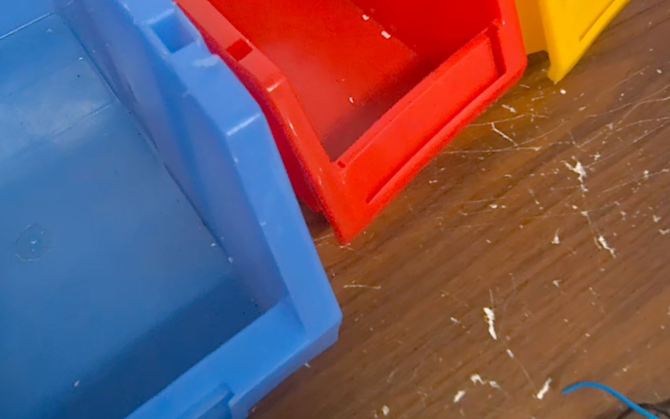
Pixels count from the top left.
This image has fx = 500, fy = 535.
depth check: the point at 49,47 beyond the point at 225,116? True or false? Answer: True.
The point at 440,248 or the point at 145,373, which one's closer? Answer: Looks like the point at 145,373.
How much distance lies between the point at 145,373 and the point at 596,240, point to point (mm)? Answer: I'd say 203 millimetres.
